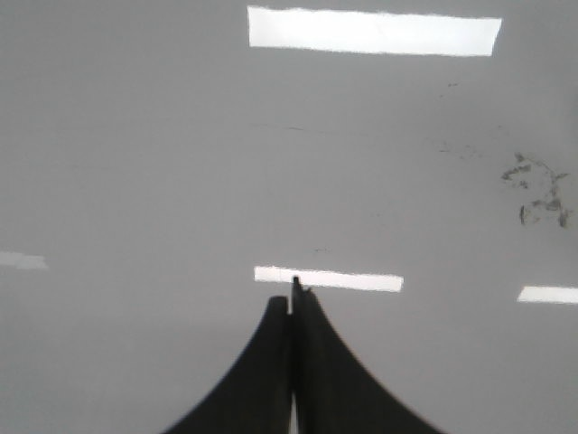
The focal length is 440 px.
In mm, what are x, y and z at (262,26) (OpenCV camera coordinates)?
(-20, -153, 380)

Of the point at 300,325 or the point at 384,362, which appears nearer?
the point at 300,325

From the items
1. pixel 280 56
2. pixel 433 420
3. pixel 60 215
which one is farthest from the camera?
pixel 280 56

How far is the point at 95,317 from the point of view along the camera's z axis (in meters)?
0.335

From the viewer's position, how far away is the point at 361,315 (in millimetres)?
335

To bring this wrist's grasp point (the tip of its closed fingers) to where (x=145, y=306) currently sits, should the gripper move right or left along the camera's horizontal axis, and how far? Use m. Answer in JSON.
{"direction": "left", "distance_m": 0.109}

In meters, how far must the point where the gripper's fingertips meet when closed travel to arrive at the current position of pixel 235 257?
0.231

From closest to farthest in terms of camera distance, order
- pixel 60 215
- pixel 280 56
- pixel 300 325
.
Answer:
1. pixel 300 325
2. pixel 60 215
3. pixel 280 56

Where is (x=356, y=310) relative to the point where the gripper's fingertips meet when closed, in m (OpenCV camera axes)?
(0.050, 0.046, 0.219)

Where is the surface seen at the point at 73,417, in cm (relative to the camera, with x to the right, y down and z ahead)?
(-15.2, 15.0, 32.0)

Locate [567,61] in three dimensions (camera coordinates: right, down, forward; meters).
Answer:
(0.234, -0.121, 0.372)

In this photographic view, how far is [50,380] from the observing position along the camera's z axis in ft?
1.068

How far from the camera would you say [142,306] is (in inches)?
13.23

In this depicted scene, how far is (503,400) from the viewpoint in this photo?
0.322 metres

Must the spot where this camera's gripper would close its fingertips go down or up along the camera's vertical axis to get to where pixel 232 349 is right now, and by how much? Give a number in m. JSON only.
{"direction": "down", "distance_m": 0.073}

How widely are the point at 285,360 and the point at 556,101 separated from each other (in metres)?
0.375

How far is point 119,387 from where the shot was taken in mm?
324

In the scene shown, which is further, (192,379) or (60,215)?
(60,215)

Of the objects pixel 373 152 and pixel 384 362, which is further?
pixel 373 152

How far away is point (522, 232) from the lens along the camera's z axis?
348 mm

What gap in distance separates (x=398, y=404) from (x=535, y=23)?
408 millimetres

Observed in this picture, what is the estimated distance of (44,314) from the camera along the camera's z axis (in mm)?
335

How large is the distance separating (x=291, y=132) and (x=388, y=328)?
17.1cm

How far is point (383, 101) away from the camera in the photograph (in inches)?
14.51

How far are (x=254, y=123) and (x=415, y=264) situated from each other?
0.171m

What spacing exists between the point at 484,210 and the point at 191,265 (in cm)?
23.2

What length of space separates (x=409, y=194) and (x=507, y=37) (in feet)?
0.525
